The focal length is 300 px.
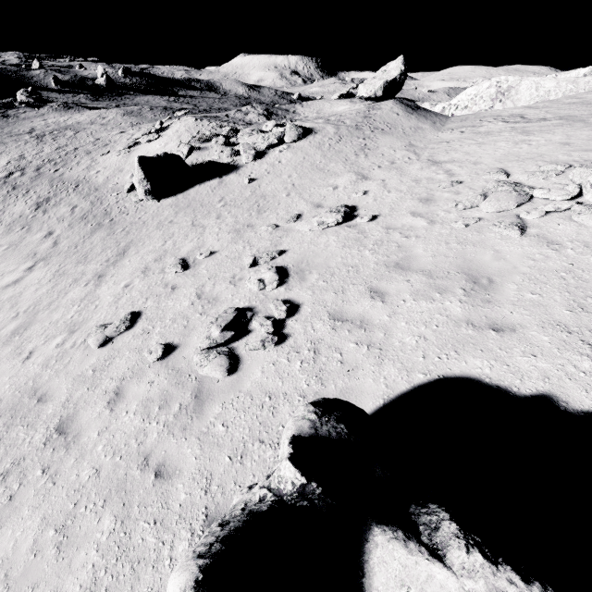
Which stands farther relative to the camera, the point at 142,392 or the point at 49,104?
the point at 49,104

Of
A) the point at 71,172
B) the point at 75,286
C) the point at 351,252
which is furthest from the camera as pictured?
the point at 71,172

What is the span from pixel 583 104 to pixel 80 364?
23.8m

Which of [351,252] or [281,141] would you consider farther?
[281,141]

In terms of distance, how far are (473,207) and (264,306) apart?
6.75m

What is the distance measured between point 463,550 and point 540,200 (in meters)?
9.48

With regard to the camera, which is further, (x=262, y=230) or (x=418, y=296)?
(x=262, y=230)

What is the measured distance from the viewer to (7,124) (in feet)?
124

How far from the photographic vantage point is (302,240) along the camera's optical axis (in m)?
9.88

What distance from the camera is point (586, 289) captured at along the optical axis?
5246mm

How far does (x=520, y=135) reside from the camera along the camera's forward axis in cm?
1301

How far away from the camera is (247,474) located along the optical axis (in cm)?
431

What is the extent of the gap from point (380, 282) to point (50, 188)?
2493cm

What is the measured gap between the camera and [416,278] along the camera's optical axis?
22.2ft

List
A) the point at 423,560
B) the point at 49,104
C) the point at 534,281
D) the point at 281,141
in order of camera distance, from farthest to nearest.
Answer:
the point at 49,104, the point at 281,141, the point at 534,281, the point at 423,560

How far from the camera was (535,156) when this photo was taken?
413 inches

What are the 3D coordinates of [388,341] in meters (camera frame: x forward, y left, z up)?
(5.58, -1.73, -0.86)

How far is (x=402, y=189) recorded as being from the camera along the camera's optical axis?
11367 millimetres

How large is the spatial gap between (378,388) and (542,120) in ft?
56.6

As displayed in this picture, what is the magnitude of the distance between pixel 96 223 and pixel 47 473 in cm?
1444

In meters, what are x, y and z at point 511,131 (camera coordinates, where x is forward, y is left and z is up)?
(13.95, -10.14, 7.74)

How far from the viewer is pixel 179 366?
646cm

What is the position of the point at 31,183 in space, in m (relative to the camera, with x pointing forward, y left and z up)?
(21.88, 19.52, 8.31)
